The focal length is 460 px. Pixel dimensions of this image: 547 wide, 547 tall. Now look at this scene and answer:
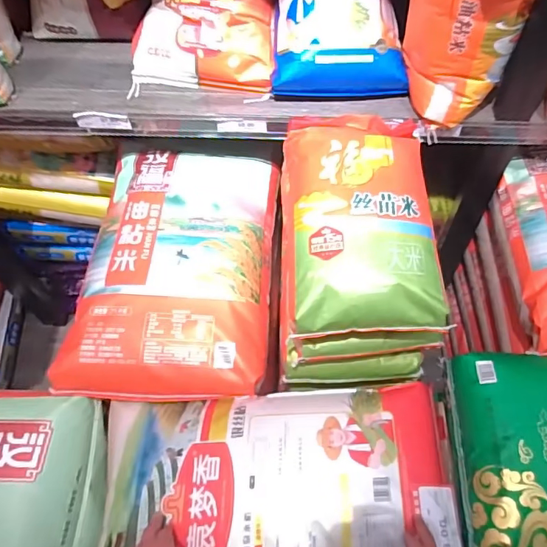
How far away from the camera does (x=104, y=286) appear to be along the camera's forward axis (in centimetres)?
93.6

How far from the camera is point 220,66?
0.935 m

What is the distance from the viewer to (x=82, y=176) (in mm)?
1231

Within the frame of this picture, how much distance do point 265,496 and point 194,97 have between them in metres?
0.765

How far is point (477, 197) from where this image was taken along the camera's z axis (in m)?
1.258

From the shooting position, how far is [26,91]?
3.153ft

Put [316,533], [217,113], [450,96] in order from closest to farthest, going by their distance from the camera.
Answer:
[316,533] < [450,96] < [217,113]

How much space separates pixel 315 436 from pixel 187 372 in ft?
0.850

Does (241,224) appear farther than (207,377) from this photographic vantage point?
Yes

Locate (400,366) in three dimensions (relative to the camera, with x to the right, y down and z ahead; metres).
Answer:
(0.256, 0.186, 0.885)

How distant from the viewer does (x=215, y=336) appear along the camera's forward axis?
88.8 cm

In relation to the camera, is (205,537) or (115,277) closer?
(205,537)

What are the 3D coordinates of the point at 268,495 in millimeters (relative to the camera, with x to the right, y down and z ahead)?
(-4, 364, 758)

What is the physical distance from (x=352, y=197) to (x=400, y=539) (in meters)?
0.584

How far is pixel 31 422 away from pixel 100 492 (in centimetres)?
17.3

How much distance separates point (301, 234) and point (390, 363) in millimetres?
312

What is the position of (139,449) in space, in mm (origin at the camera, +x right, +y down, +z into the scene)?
(-223, 303, 830)

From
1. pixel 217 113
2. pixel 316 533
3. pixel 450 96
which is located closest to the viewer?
pixel 316 533

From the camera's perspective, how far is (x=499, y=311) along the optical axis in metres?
1.047

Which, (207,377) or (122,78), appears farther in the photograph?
(122,78)

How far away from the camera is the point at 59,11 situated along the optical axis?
989mm

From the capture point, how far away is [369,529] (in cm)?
72.4

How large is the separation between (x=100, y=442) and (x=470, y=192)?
1.111m
